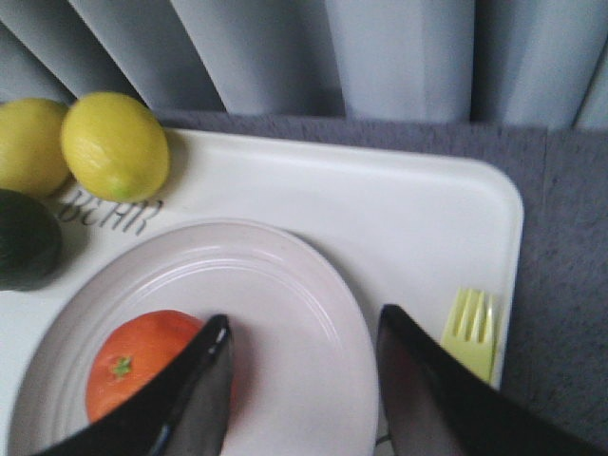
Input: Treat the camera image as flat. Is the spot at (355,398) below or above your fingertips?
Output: The spot at (355,398) appears below the fingertips in the camera image.
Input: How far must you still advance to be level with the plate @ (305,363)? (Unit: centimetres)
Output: 10.4 centimetres from the fingertips.
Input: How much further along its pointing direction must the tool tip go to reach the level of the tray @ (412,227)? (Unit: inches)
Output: About 6.0 inches along the axis.
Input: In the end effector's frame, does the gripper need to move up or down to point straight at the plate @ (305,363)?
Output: Move the gripper down.
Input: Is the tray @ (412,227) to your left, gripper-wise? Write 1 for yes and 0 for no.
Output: 0
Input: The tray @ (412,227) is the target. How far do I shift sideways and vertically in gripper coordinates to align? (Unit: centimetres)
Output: The gripper should go 6.4 centimetres to the right and 3.0 centimetres down.
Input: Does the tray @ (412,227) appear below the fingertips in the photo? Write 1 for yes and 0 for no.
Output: 0.
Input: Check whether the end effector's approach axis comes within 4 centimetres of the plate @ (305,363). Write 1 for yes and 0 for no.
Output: 0
